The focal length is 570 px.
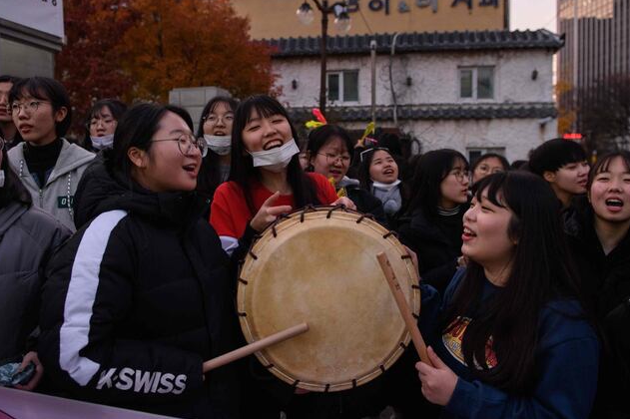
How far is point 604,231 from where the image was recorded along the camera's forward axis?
2.82m

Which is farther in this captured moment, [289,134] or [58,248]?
[289,134]

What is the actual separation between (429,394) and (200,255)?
36.1 inches

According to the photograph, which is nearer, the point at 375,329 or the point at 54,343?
the point at 54,343

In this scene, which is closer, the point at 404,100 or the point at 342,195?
the point at 342,195

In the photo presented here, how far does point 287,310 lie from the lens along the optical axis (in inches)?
80.6

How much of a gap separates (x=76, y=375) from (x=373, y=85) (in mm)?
17505

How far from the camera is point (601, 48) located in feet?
166

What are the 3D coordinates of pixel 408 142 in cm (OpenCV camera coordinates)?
(267, -193, 1628)

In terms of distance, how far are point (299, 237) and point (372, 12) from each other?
28.7 meters

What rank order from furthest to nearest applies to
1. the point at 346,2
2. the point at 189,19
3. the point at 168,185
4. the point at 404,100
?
the point at 346,2 → the point at 404,100 → the point at 189,19 → the point at 168,185

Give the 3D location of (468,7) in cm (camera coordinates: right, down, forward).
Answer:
(738, -972, 2732)

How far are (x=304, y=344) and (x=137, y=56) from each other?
16.2m

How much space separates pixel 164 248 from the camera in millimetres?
1941

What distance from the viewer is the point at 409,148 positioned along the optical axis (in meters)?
17.5

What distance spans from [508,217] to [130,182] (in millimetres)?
1367

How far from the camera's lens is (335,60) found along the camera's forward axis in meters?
21.4

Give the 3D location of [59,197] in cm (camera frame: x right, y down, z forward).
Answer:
(-150, -7, 328)

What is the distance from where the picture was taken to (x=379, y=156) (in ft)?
15.9

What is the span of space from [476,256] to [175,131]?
118 cm

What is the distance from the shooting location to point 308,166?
14.5ft

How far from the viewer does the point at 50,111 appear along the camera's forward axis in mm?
3313

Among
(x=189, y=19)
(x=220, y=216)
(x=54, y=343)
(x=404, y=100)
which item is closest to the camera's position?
(x=54, y=343)
